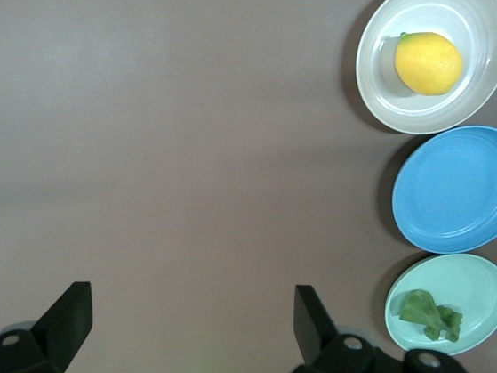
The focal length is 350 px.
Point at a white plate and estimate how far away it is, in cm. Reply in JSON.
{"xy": [450, 4], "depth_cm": 44.0}
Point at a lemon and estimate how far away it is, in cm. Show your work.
Location: (428, 62)
Opposite edges: (428, 32), (428, 94)
Apparent size = 94 − 32 = 62 px
Actual size ≈ 7.4 cm
Distance = focal length × actual size / apparent size = 350 × 7.4 / 62 = 41.8 cm
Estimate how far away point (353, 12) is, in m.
0.45
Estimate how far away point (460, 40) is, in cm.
45.5
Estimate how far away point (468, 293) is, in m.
0.57
